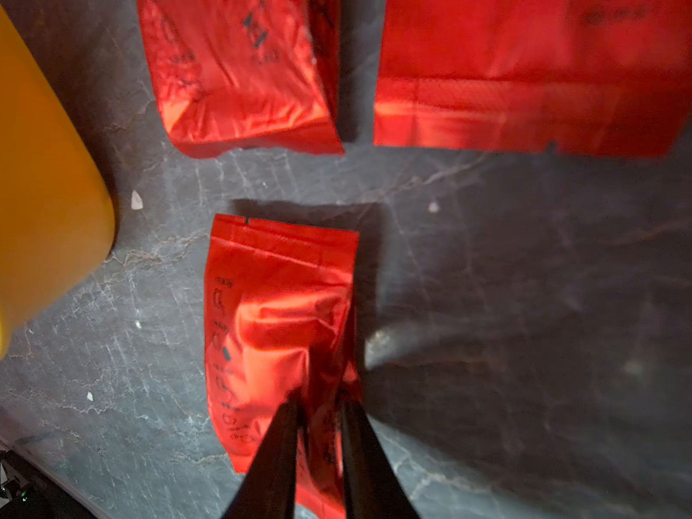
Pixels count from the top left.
(1) From the gripper's perspective, how far above or below its aim is the shallow mustard-yellow plastic storage box at pixel x=11, y=209? Round it.
Solution: You need 6 cm up.
(2) Should the TCP slide left or right to align with the shallow mustard-yellow plastic storage box at pixel x=11, y=209?
Solution: Should be left.
(3) Give the along-axis distance from the fingertip plane to the shallow mustard-yellow plastic storage box at pixel x=11, y=209. Round it.
Solution: Around 3 cm forward.
